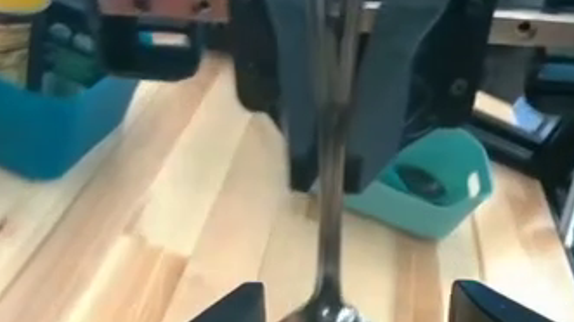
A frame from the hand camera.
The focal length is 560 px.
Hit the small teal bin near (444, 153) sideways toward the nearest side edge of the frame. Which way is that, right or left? right
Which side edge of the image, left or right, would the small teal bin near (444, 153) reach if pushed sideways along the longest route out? left
